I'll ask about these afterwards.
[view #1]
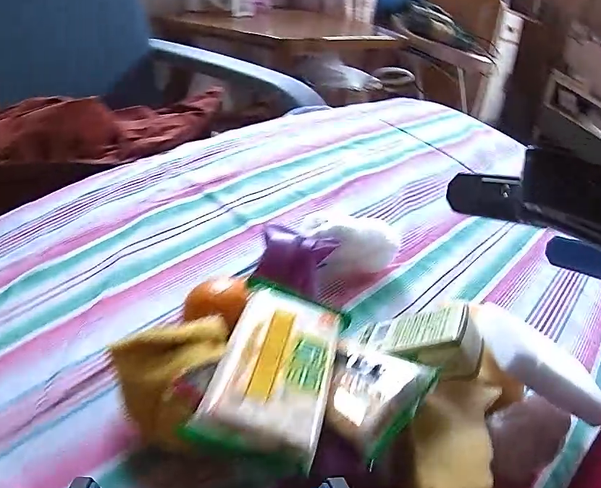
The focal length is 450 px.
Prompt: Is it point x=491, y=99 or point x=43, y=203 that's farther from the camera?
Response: Point x=491, y=99 is more distant.

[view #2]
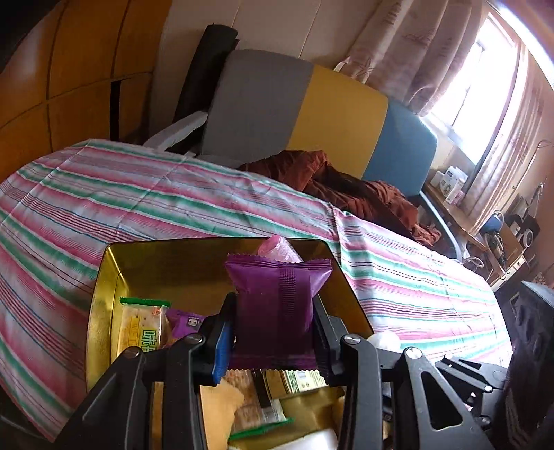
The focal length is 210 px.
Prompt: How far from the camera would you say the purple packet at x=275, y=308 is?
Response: I'd say 9.9 centimeters.

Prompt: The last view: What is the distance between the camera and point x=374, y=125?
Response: Roughly 78.4 centimeters from the viewpoint.

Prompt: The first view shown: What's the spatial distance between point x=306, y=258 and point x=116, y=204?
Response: roughly 19.3 centimeters

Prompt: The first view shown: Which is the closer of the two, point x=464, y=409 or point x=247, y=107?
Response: Point x=464, y=409, I think.

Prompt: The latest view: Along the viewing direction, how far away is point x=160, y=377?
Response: Looks like 6.4 centimeters.

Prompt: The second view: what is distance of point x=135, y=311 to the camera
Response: Point x=135, y=311 sits about 17.9 centimeters away.

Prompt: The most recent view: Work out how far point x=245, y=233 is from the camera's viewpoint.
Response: Looks like 32.8 centimeters.

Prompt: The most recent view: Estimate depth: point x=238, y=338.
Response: 9.7 centimeters, roughly.

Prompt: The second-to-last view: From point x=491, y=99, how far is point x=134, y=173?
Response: The distance is about 226.2 centimeters.

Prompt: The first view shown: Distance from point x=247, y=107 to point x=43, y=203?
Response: approx 48.8 centimeters

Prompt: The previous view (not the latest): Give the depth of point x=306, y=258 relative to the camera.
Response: Depth: 31.0 centimeters.

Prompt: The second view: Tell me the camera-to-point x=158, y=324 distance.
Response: Close to 17.7 centimeters.

